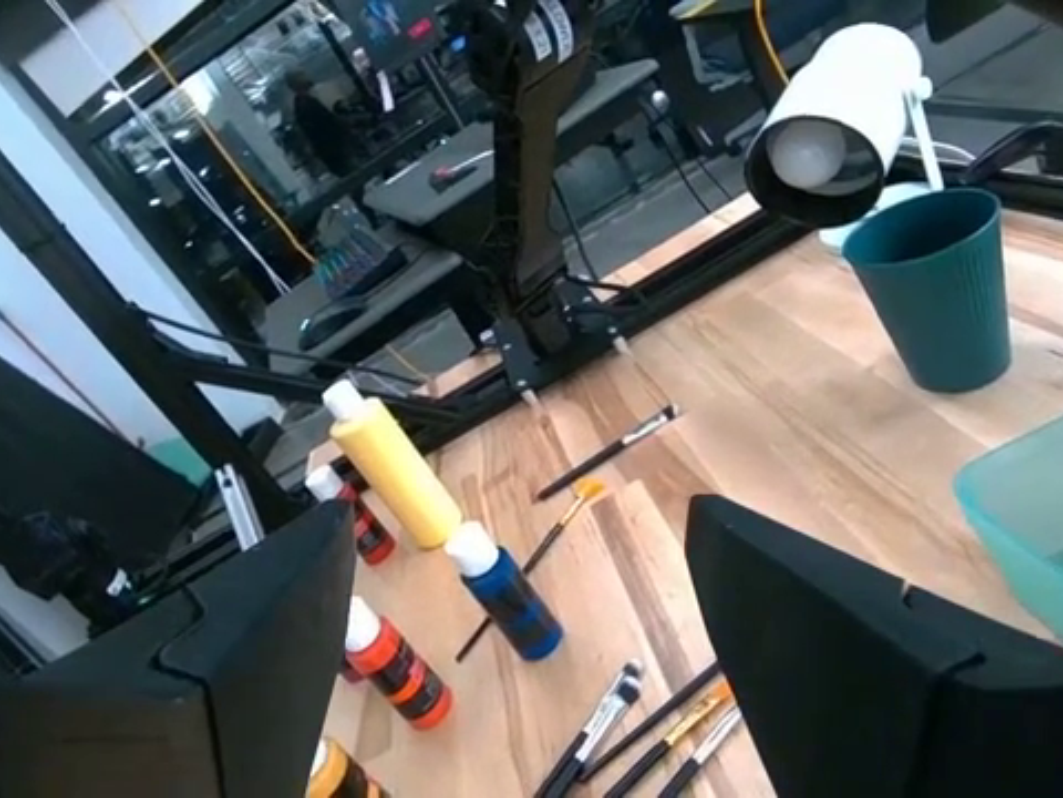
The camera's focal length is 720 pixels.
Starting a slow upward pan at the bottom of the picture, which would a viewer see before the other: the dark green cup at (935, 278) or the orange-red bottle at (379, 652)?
The orange-red bottle
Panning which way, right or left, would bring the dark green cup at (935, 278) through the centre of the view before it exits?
Right
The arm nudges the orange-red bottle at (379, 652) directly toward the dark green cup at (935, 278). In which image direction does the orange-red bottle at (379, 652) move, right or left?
Right
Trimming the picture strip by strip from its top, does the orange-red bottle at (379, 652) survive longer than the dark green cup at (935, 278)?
Yes
